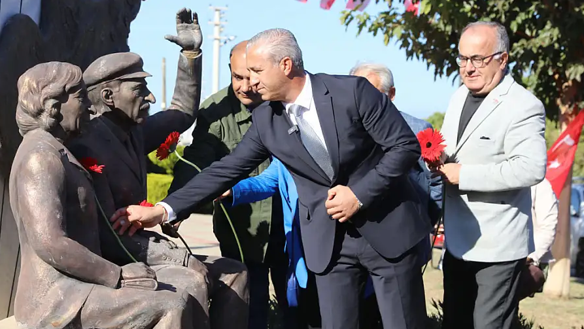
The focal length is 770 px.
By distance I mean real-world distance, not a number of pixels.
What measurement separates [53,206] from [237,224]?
4.75 feet

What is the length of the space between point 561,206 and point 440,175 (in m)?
5.68

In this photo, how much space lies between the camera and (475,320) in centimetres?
409

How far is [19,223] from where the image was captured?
3.07m

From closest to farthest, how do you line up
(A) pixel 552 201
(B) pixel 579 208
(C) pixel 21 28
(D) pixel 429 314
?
(C) pixel 21 28 < (A) pixel 552 201 < (D) pixel 429 314 < (B) pixel 579 208

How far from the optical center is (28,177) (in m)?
2.97

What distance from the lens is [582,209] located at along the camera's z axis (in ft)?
38.9

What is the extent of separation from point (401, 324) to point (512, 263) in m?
0.83

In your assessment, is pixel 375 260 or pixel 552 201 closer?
pixel 375 260

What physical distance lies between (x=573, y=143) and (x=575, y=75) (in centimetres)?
119

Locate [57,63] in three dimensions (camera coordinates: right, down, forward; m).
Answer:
(-0.95, -0.41, 3.10)

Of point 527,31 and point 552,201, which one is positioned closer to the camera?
point 552,201

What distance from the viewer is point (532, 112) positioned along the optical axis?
385cm

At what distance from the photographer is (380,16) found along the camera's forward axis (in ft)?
26.9

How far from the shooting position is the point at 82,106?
3.16m

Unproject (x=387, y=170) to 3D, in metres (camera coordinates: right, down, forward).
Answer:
(0.41, 0.03, 3.33)

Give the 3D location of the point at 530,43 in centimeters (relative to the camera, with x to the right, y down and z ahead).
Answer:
(230, -117, 750)

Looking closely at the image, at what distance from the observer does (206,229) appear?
16.2 meters

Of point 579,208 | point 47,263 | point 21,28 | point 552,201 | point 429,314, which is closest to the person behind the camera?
point 47,263

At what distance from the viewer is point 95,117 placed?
355cm

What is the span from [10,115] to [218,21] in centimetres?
3277

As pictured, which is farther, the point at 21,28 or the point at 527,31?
the point at 527,31

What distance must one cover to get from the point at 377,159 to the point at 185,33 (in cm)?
142
